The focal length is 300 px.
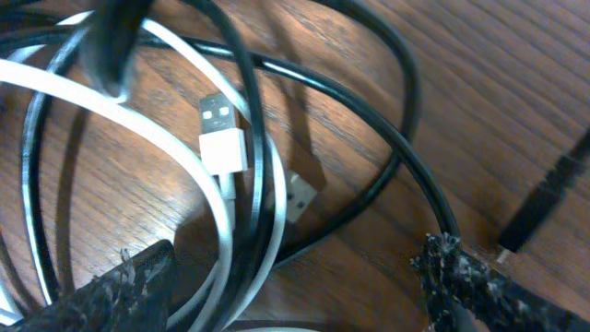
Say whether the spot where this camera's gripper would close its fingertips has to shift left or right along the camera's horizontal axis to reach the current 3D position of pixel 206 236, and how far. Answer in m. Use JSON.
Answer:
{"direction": "left", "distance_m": 0.027}

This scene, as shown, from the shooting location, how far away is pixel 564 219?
96mm

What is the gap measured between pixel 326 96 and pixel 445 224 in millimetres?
55

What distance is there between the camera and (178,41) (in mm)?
96

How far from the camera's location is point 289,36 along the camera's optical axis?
0.326ft

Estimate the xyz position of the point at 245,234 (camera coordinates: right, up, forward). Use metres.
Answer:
(-0.015, -0.022, 0.095)

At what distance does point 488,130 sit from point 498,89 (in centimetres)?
1.4

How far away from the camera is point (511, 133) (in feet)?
0.320

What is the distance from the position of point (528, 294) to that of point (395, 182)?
0.044m

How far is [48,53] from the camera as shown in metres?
0.099

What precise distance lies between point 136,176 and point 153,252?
2.6 cm

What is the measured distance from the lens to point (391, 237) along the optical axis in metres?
0.097

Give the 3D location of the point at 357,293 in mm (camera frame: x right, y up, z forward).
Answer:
(21, -42, 96)

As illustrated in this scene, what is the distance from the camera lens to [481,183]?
0.318 feet

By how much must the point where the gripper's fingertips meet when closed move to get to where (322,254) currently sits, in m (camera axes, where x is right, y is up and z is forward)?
(0.010, 0.006, 0.002)

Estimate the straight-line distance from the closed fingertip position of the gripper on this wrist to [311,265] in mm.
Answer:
7

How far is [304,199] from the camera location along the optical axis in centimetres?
9.7

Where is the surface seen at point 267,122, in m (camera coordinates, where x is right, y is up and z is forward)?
(-0.008, 0.014, 0.098)

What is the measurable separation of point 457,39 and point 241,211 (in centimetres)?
9.2

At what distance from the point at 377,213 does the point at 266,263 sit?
3.9 centimetres

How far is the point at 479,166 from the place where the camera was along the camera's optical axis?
0.319 feet
